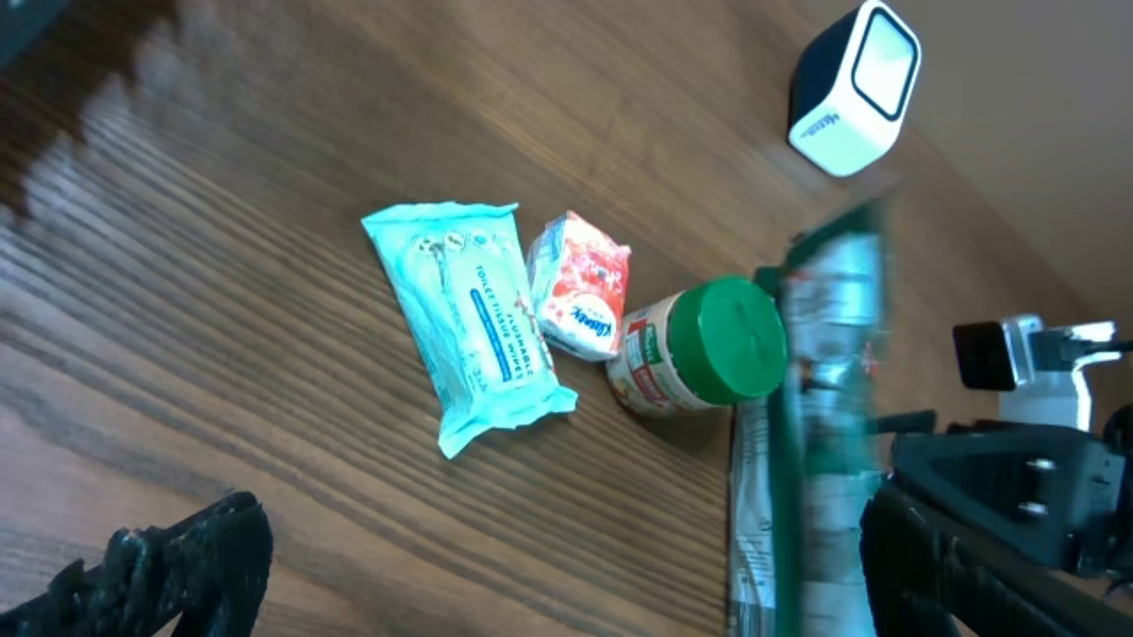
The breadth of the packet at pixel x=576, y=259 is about 0.055 metres.
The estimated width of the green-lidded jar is 0.060 metres.
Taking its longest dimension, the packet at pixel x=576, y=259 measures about 0.077 metres.
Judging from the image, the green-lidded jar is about 0.101 metres long.
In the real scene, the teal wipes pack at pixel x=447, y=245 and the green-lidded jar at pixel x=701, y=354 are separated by 0.137 metres, point to point.
